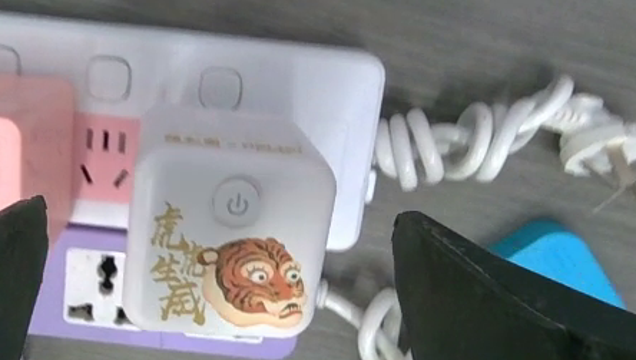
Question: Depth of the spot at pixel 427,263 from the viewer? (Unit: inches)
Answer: 4.9in

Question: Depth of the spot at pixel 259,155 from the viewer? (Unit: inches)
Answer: 6.9in

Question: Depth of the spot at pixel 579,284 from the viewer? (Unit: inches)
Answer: 11.3in

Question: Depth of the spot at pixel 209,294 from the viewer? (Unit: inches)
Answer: 6.9in

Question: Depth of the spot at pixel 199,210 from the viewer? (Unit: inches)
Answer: 6.6in

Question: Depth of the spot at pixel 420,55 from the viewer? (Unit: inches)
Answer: 10.4in

